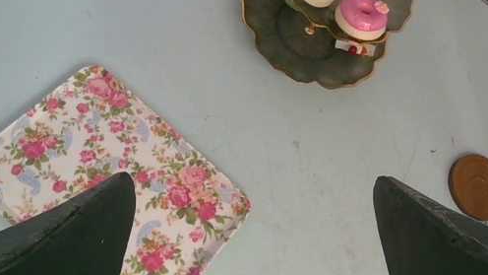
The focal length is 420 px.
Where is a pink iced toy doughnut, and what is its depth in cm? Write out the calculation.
Pixel: (362, 11)
Opposite edges: (338, 6), (386, 28)
Apparent size = √((386 − 338)² + (28 − 6)²) = 53 px
Real size ≈ 6.8 cm
Distance from the camera = focal length × real size ÷ apparent size = 420 × 6.8 ÷ 53 = 53.9 cm
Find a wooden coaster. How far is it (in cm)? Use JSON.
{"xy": [478, 183], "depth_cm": 68.3}
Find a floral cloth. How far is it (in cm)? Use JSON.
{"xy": [90, 134], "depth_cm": 55.0}
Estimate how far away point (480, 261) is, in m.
0.08
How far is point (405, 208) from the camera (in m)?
0.12
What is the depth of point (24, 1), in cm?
58.8
